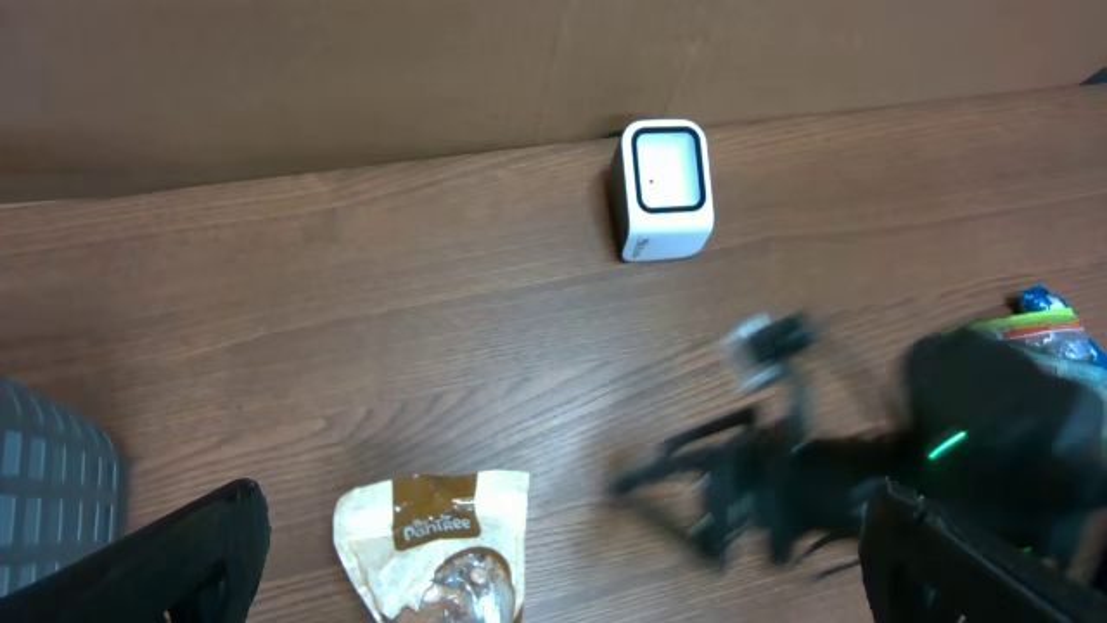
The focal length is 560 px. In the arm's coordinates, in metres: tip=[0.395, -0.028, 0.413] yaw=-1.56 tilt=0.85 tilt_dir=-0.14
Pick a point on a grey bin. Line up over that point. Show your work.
Grey bin: at (63, 469)
Spot straight below the gripper: (474, 532)
Gap right in the image ≈ -0.269 m
Gap up in the image ≈ 0.033 m
Image right, in the arm's axes = (cos(yaw), sin(yaw)) = (cos(-1.56), sin(-1.56)) = (0.011, -1.000)
Image up, in the arm's axes = (-sin(yaw), cos(yaw)) = (1.000, 0.011)
Move = gap right × image right + gap up × image up = -0.269 × (0.011, -1.000) + 0.033 × (1.000, 0.011) = (0.030, 0.269) m
Target = tip + move = (0.395, -0.028) + (0.030, 0.269) = (0.425, 0.241) m
Length of the move = √(0.030² + 0.269²) = 0.271 m
Lined up before the move (within 0.02 m)? 0.271 ≥ 0.02, so no
